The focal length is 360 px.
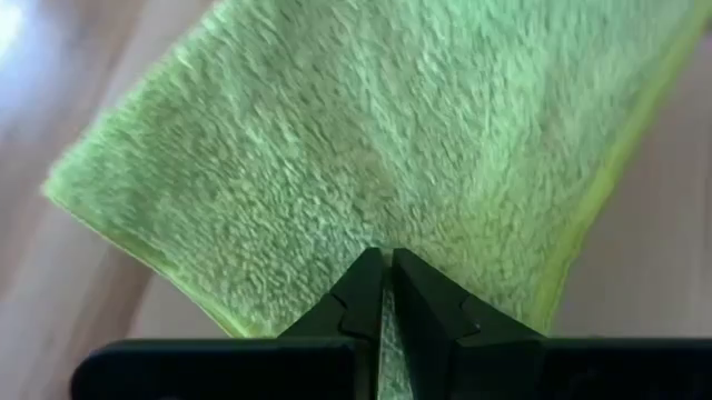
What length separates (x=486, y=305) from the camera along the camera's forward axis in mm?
69

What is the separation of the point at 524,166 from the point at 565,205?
0.020m

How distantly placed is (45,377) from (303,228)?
0.303ft

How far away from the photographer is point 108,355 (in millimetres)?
34

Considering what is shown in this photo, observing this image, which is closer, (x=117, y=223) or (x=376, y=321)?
(x=376, y=321)

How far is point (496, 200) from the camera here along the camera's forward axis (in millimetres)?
122

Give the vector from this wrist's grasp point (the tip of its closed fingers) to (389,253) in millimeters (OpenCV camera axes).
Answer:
(0, -2, 9)

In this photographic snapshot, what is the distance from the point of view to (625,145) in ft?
0.425

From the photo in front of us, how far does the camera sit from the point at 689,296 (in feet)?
0.393

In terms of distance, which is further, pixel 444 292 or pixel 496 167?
pixel 496 167

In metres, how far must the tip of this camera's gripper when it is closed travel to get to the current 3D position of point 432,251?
0.017

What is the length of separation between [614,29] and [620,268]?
0.289ft

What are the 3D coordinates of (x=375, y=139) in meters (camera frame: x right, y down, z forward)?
(0.006, -0.022, 0.125)

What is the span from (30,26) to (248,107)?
0.317ft

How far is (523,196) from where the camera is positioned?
12.3 cm

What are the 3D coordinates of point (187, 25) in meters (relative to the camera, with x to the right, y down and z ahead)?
(-0.067, -0.069, 0.139)

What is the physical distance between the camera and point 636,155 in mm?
136

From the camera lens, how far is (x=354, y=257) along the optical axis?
0.387 feet

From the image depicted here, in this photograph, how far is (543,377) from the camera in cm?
3.6

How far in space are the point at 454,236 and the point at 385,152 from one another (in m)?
0.036

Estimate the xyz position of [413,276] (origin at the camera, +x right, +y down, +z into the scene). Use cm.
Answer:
(1.3, 1.7, 8.4)

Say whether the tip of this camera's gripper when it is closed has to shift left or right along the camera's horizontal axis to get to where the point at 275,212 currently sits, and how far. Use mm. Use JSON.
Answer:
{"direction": "left", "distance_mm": 38}

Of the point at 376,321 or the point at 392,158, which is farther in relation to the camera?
the point at 392,158

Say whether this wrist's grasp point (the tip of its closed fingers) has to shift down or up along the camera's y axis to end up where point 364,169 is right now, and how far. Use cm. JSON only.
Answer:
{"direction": "up", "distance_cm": 3.0}

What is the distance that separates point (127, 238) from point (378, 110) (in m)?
0.094
